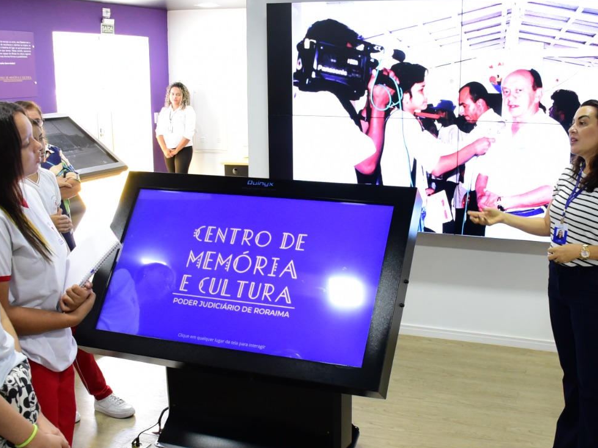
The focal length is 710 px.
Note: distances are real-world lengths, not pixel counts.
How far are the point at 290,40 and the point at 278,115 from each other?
0.50 meters

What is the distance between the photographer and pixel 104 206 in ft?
30.3

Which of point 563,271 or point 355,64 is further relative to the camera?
point 355,64

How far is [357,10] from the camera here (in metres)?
4.65

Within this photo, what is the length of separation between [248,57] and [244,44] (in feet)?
18.1

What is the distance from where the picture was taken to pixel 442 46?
4475 millimetres

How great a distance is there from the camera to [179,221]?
2930mm

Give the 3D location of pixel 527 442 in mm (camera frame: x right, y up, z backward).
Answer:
(1126, -1078, -3396)

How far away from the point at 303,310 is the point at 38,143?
1.22 m

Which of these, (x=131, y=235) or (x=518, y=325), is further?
(x=518, y=325)

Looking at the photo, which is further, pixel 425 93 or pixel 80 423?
pixel 425 93

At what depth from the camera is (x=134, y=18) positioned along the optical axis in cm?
1025

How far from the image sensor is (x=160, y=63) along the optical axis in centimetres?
1085

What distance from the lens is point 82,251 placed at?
2463 millimetres

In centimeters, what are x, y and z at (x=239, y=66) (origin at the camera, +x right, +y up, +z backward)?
(-85, 227, -1051)

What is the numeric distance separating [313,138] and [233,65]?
19.6ft

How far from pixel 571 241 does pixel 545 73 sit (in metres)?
1.75

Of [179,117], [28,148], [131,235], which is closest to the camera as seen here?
[28,148]

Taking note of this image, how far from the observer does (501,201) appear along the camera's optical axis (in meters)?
4.43

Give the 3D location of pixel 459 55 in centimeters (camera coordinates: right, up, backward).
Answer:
(101, 106, -444)

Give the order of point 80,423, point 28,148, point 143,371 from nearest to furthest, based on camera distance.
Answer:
point 28,148, point 80,423, point 143,371

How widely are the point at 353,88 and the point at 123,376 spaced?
233cm

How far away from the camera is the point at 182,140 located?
919 cm
